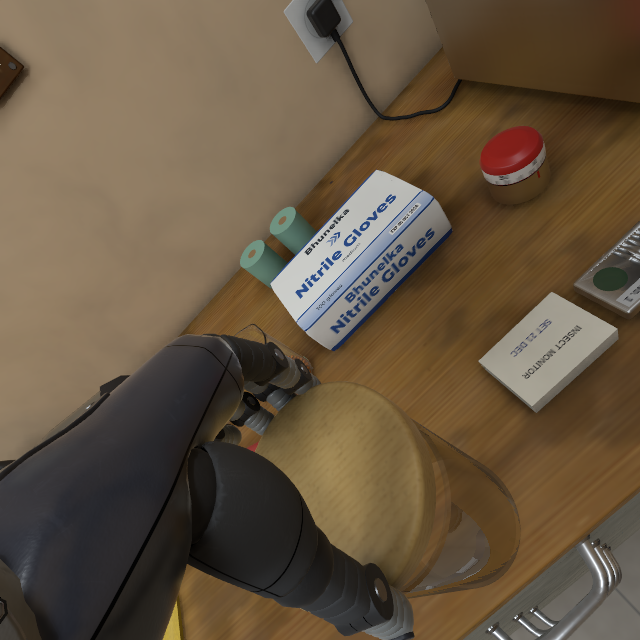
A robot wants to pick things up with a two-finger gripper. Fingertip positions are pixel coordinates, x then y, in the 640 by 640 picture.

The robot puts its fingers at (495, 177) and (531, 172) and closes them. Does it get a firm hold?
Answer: No

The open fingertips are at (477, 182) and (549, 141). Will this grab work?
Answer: Yes

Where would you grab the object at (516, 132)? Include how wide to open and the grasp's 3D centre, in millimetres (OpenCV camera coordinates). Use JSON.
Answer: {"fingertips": [[475, 183], [558, 148]], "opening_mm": 83, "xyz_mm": [214, -168, 417]}

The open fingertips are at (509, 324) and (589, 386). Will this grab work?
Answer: Yes

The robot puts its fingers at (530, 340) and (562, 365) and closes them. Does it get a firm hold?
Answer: No

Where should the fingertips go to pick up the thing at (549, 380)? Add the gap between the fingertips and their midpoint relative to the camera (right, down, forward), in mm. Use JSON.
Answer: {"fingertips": [[508, 326], [589, 383]], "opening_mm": 84, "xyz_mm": [201, 29, 340]}

